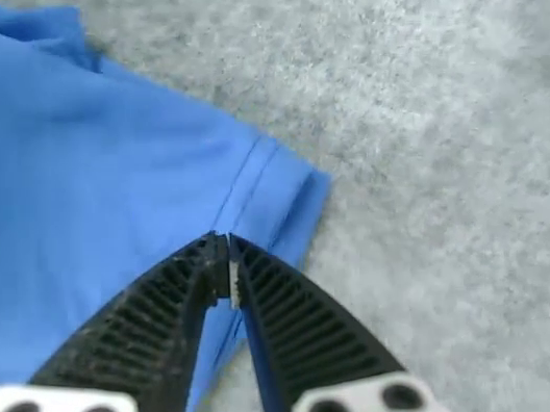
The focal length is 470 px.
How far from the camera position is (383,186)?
0.167m

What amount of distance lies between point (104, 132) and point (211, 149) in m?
0.034

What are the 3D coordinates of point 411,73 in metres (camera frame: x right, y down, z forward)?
(0.045, -0.044, 0.155)

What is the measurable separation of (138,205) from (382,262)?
0.296 feet

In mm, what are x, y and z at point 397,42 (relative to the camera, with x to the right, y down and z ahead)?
(39, -53, 152)

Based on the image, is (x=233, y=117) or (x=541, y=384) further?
(x=541, y=384)

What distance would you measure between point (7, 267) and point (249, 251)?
3.61 inches

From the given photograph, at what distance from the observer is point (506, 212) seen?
0.174 meters

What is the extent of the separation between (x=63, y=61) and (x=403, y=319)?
0.151 metres

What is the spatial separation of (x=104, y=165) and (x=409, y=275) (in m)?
0.116

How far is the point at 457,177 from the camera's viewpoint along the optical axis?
0.551 ft

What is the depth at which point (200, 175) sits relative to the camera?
6.06 inches

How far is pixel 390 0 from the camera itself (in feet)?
0.484

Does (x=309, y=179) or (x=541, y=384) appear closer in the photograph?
(x=309, y=179)

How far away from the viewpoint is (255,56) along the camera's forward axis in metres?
0.150

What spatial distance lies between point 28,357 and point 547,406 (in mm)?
205

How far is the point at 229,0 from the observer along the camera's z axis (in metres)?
0.145

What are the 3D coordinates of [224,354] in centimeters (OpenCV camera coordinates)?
(-1.8, 5.4, 17.4)

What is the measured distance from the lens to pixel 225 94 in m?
0.154

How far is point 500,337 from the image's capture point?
0.191 metres
